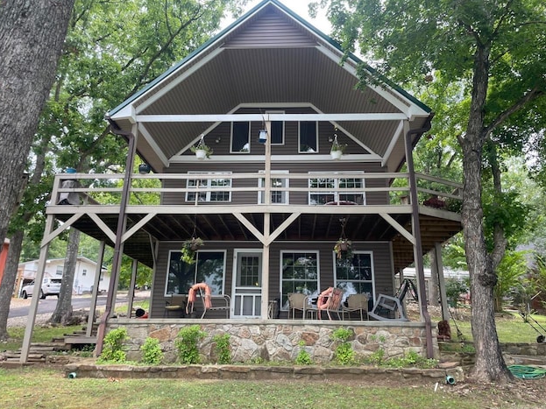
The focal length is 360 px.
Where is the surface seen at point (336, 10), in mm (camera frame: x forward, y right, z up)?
(9624, 1700, 5144)

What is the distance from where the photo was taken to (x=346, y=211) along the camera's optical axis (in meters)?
8.81

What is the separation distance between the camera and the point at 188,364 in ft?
24.4

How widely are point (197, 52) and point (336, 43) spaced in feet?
12.4

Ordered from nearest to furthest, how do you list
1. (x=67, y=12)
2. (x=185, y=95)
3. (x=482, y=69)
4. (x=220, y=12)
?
(x=67, y=12) → (x=482, y=69) → (x=185, y=95) → (x=220, y=12)

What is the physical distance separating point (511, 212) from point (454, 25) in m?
5.36

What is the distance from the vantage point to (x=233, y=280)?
11484mm

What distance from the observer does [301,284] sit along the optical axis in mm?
11448

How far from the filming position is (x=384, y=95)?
377 inches

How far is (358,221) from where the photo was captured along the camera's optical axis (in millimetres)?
9840

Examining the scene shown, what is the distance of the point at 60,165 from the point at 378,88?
11.7 meters

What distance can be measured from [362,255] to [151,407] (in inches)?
313

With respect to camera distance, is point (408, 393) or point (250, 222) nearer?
point (408, 393)

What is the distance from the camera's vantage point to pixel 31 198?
478 inches

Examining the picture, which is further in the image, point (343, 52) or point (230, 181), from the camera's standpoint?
point (230, 181)

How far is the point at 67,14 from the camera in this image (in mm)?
3680

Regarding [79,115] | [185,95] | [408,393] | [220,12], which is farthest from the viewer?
[220,12]

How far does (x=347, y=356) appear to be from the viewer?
757 cm

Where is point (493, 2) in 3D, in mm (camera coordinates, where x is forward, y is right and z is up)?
(7116, 4336, 3974)

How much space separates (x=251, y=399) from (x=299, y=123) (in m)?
9.36

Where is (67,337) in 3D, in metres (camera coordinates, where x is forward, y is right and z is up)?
(9.25, -5.22, -3.39)

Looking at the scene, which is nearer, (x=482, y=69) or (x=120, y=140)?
(x=482, y=69)

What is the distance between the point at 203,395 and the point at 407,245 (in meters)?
8.40
